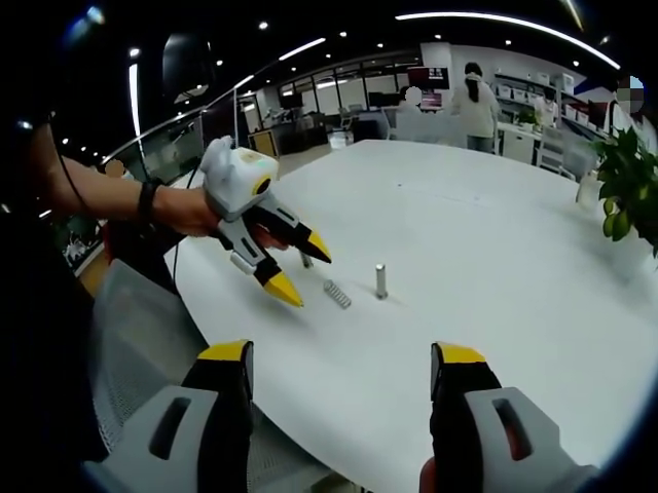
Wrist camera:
Operator: Need depth of the spot at 441,106 from the camera. Report lengths in feet. A rough figure will do.
Robot: About 8 feet.
Operator: What's the 3D distance the spot at 441,106 to the spot at 379,345 (feet)? A rough figure will do.
Robot: About 12 feet, straight-line.
Operator: how far away is the spot at 291,353 from the spot at 492,151
Report lengths in feet. A rough figure will do.
Robot: It's about 9 feet.
